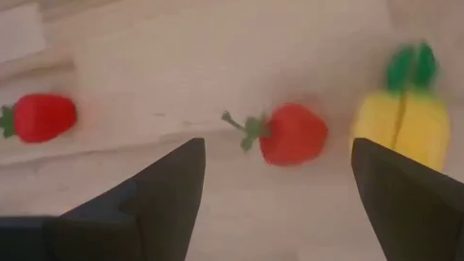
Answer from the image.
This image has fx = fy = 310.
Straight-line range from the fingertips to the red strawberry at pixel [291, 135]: 3 inches.
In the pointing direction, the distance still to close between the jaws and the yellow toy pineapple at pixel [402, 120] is 2 inches.
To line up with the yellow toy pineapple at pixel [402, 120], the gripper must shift right.
